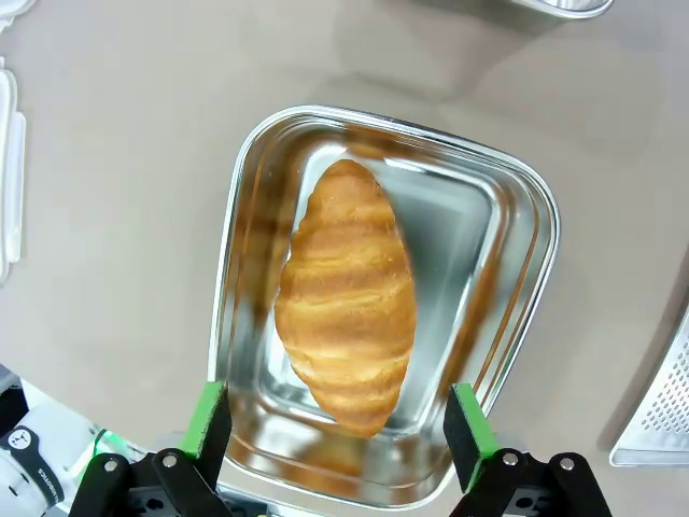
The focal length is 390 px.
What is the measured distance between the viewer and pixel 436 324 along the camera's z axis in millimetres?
202

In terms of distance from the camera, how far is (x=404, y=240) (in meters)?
0.193

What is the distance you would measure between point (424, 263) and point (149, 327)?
0.185 metres

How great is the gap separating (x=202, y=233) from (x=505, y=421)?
0.720 feet

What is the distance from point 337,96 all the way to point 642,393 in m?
0.270

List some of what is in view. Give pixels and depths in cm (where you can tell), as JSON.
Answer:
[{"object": "shiny steel container", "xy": [528, 215]}, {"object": "golden croissant", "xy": [347, 291], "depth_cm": 16.9}]

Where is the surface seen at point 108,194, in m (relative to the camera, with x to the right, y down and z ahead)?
(-0.151, -0.045, 0.215)

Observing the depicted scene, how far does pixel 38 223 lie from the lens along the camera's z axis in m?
0.232

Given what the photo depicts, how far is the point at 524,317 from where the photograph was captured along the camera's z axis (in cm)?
14.1

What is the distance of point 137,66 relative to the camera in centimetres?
18.6

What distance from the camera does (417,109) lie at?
0.576 feet

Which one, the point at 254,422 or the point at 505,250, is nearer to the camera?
the point at 505,250

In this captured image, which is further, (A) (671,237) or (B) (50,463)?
(B) (50,463)

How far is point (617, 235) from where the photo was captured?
0.583 ft

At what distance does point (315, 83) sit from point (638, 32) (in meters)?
0.181

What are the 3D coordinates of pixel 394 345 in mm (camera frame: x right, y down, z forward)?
(22, 36, 176)

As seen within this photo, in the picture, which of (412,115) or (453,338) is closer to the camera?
(412,115)

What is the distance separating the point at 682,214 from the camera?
0.165 metres
